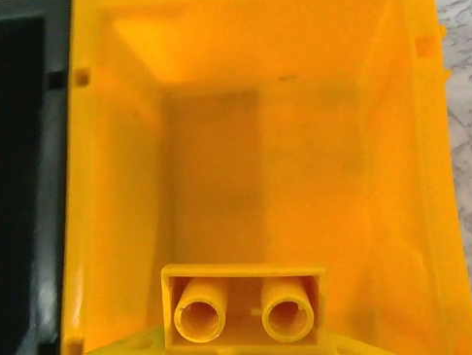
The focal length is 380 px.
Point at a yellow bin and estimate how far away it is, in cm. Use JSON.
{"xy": [257, 117], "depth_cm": 19.7}
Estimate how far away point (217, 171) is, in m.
0.196
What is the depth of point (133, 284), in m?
0.147
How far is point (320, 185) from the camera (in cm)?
18.7
